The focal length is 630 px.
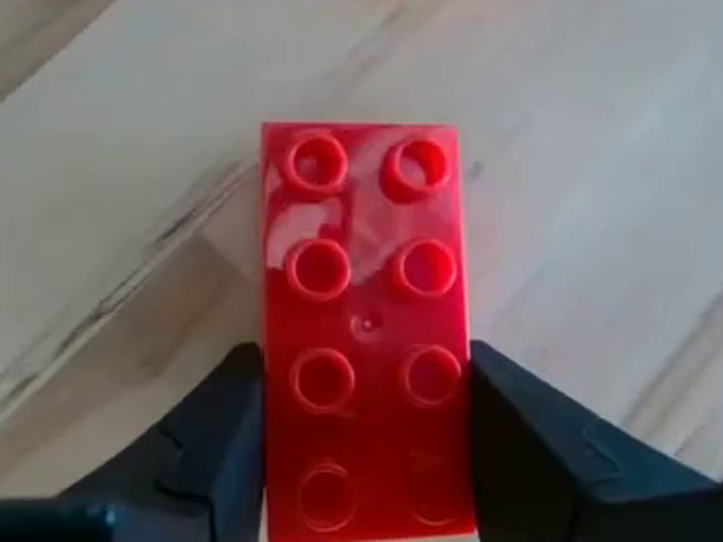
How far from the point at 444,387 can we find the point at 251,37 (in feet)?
0.24

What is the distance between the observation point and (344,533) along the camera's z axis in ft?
0.29

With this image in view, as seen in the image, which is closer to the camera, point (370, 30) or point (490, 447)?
point (490, 447)

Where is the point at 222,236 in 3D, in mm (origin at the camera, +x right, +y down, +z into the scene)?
(-25, -6, 112)

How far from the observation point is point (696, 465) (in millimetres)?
121

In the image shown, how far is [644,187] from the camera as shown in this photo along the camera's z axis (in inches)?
4.94

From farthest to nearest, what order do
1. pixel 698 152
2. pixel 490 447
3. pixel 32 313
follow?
pixel 698 152 > pixel 32 313 > pixel 490 447

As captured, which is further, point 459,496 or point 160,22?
point 160,22

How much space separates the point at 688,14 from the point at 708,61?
0.40 inches

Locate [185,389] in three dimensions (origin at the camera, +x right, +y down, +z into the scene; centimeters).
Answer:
(-3.1, 2.1, 10.8)

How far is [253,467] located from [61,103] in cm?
7.4

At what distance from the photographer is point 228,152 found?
0.11 meters

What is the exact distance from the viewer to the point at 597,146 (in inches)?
4.92

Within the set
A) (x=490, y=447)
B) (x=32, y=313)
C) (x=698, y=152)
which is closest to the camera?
(x=490, y=447)

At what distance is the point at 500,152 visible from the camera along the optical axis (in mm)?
122

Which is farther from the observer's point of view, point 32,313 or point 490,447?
point 32,313

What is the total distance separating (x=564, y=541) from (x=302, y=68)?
8.9 centimetres

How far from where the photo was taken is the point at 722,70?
0.429ft

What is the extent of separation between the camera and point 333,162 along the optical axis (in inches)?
3.67

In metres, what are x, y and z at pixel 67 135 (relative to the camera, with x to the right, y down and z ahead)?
(-0.054, -0.025, 0.110)

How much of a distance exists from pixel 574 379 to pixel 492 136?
4.7cm

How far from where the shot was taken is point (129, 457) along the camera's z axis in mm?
66

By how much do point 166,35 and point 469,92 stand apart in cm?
5.8
